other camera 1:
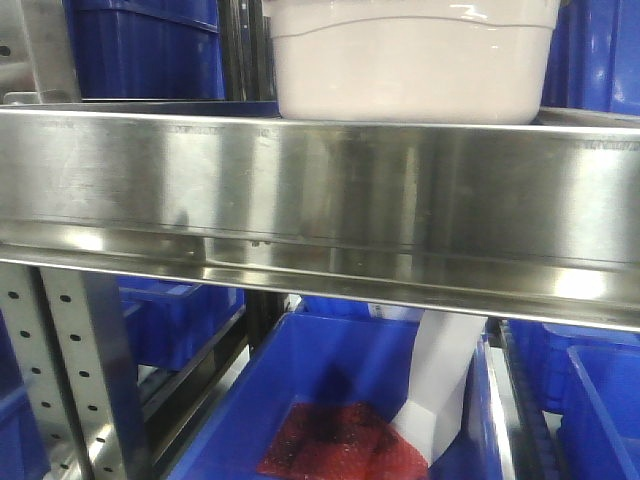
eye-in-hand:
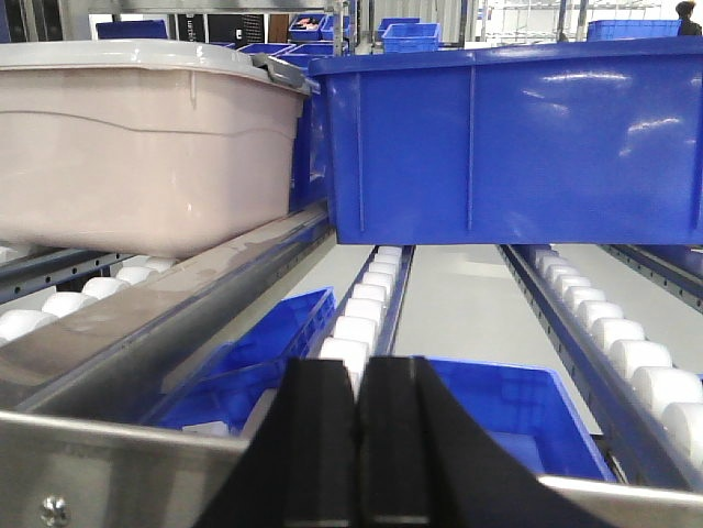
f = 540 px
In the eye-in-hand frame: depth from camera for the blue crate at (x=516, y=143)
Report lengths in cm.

48.2 cm

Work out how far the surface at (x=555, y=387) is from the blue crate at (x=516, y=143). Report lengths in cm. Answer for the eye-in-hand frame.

75.4 cm

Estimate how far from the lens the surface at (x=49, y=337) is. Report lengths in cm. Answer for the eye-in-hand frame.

21.6 cm

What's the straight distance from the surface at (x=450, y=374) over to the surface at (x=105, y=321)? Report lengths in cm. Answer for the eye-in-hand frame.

101.5 cm

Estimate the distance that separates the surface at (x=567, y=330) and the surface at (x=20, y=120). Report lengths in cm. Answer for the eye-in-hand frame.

42.4 cm

